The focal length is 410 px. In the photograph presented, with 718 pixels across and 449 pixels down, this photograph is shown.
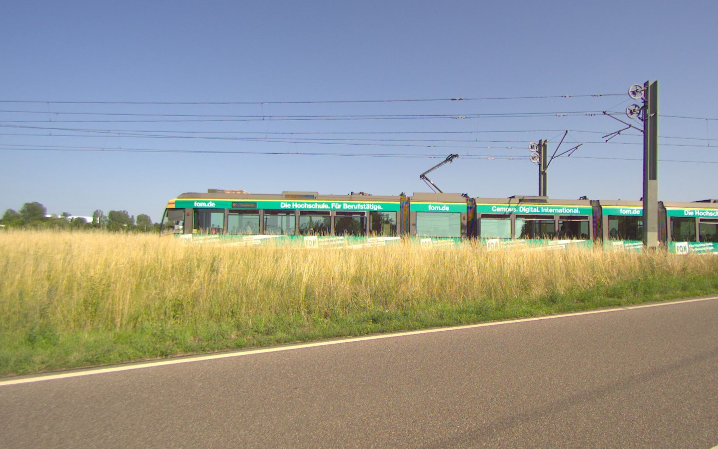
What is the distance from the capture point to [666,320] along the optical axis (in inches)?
273

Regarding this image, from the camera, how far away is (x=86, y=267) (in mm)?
7419

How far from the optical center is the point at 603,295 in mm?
9513

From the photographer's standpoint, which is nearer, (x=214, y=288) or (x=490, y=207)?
(x=214, y=288)

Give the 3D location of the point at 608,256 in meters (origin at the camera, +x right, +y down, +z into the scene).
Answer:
(7.89, 0.97, 12.66)

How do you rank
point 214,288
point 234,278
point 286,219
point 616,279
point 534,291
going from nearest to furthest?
point 214,288, point 234,278, point 534,291, point 616,279, point 286,219

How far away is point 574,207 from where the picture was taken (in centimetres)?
2090

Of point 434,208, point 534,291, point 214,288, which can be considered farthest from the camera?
point 434,208

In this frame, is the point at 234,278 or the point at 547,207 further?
the point at 547,207

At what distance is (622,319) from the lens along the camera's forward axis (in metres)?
7.08

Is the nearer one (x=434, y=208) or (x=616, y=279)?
(x=616, y=279)

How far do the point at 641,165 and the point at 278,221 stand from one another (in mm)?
16036

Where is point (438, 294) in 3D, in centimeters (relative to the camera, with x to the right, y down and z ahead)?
(177, 149, 896)

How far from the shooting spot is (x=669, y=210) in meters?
21.0

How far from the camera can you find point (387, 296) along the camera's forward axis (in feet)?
27.6

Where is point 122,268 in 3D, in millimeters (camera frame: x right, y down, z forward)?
(-4565, 817, 7943)

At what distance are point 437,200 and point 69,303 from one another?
16946 mm

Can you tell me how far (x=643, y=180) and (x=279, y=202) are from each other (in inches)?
629

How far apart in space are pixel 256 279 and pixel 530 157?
21.0 meters

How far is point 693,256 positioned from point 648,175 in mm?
3336

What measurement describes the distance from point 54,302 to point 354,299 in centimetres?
486

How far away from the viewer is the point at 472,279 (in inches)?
391

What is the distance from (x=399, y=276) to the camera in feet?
30.7
